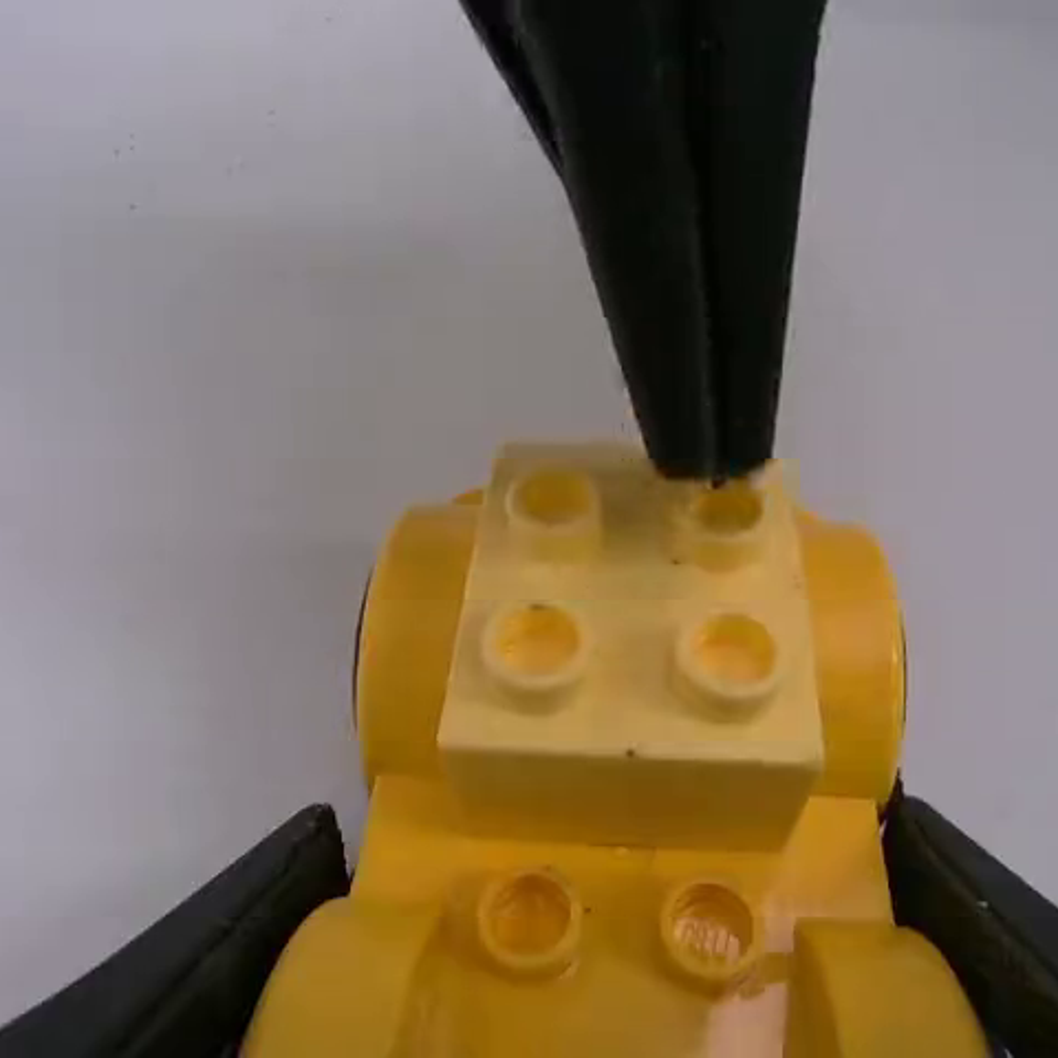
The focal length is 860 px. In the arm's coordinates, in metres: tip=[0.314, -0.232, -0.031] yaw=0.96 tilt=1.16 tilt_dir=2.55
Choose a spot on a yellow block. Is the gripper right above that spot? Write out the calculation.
Yellow block: pixel (635, 704)
Where the gripper would land: (611, 849)
Error right in the image ≈ 0.003 m
Error up in the image ≈ 0.001 m
Image right, in the arm's axes = (cos(yaw), sin(yaw)) = (cos(0.96), sin(0.96)) = (0.574, 0.819)
Image up, in the arm's axes = (-sin(yaw), cos(yaw)) = (-0.819, 0.574)
Move = error right × image right + error up × image up = 0.003 × (0.574, 0.819) + 0.001 × (-0.819, 0.574) = (0.001, 0.003) m
Target = tip + move = (0.314, -0.232) + (0.001, 0.003) = (0.315, -0.229) m
Length of the move = √(0.001² + 0.003²) = 0.003 m
Lined up (within 0.02 m)? 0.003 < 0.02, so yes
